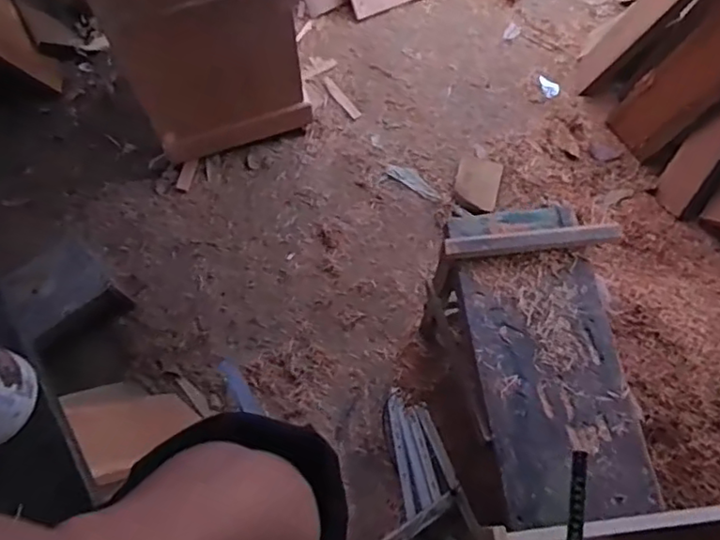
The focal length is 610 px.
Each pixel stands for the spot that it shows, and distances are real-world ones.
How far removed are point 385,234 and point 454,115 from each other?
1.662 feet

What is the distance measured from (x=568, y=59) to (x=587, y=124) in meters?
0.28

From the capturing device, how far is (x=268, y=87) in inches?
67.72

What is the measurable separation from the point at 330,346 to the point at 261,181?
571 millimetres

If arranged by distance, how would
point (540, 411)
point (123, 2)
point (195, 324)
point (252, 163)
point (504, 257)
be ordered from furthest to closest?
point (252, 163), point (195, 324), point (123, 2), point (504, 257), point (540, 411)

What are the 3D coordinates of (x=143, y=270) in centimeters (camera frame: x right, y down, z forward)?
(-63.0, 0.2, 179.7)

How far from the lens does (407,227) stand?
5.844 ft

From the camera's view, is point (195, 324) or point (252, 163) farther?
point (252, 163)

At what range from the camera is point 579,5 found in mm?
2108

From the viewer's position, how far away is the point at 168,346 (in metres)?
1.70

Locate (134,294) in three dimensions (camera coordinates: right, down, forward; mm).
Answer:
(-643, 69, 1768)

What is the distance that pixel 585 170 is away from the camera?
5.909 ft

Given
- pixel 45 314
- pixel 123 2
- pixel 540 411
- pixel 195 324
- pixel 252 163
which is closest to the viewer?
pixel 540 411

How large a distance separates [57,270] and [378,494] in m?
1.00

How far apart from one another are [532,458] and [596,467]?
0.11m

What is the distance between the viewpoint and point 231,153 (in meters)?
1.92

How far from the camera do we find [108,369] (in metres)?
1.75

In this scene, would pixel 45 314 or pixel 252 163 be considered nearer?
pixel 45 314

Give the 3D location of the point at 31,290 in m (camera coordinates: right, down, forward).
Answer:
(-0.842, 0.052, 1.596)

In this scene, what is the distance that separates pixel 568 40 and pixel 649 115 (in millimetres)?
472

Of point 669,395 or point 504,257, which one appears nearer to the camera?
point 504,257

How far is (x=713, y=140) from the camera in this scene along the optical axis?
63.07 inches

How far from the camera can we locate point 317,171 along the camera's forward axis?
6.172ft
